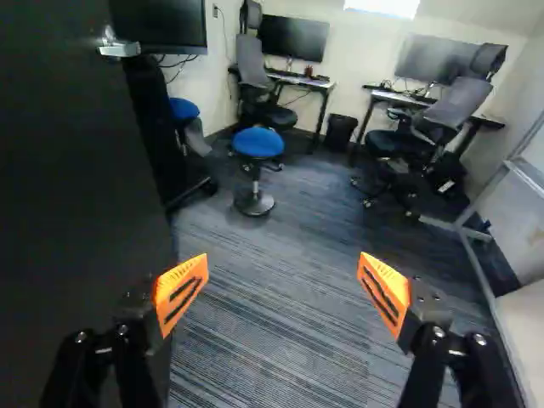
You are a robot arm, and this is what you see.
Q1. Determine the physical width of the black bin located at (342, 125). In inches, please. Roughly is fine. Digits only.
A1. 12

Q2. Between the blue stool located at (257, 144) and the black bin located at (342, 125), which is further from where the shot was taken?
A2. black bin

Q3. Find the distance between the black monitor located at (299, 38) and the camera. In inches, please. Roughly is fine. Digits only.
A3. 89

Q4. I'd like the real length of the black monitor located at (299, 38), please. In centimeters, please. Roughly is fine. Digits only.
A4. 79

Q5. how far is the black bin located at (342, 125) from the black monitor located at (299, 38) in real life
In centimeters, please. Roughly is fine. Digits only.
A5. 107

